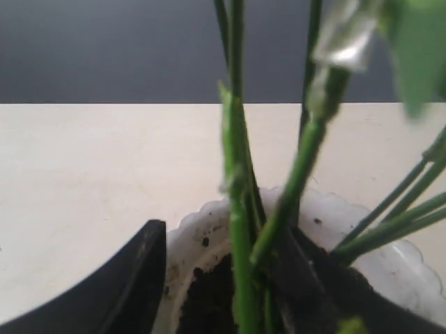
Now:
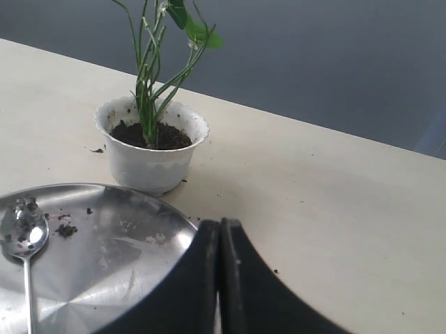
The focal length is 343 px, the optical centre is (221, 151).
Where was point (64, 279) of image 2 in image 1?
out of view
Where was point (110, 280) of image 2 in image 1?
out of view
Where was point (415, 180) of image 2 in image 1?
out of view
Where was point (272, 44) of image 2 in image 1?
out of view
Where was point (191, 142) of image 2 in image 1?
hidden
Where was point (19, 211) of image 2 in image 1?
out of view
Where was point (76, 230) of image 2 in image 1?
out of view
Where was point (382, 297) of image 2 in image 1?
out of view
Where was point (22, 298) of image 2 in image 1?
out of view
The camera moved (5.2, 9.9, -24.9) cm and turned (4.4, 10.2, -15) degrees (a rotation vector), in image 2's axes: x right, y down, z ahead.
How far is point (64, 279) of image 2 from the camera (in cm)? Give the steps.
Same point in image 1: out of view, so can't triangulate
Estimated depth ~ 29.8 cm
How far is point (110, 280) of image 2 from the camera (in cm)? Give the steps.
Same point in image 1: out of view, so can't triangulate
Estimated depth ~ 30.4 cm
